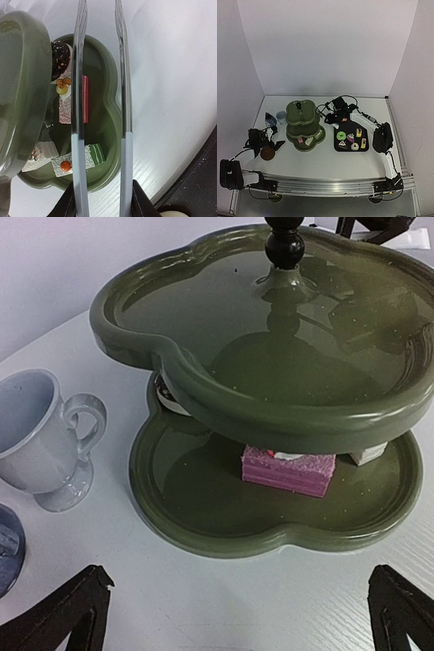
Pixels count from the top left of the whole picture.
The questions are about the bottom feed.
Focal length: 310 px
Question: how about the white cup @ 32,438, up or down from the gripper's centerline in the gripper cam? Answer in a sentence.
Answer: I'd say up.

Question: What is the separation between the fingertips and the pink cake @ 288,470? Tell me briefly.
Answer: Looks like 13.0 cm.

Question: What depth would a depth sensor at the camera report for the white cup @ 32,438? Answer in a sentence.
Answer: The camera is 16.0 cm from the white cup @ 32,438.

